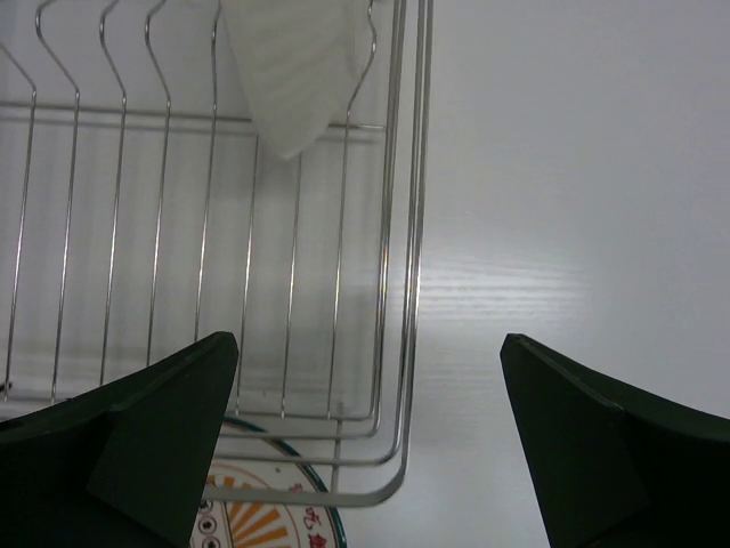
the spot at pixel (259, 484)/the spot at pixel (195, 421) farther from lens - the spot at pixel (259, 484)
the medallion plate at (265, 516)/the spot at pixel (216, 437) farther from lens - the medallion plate at (265, 516)
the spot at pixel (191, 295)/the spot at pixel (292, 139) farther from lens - the spot at pixel (191, 295)
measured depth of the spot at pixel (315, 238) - 31.7 centimetres
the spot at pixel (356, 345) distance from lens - 31.4 centimetres
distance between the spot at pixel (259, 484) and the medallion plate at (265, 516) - 2.1 centimetres
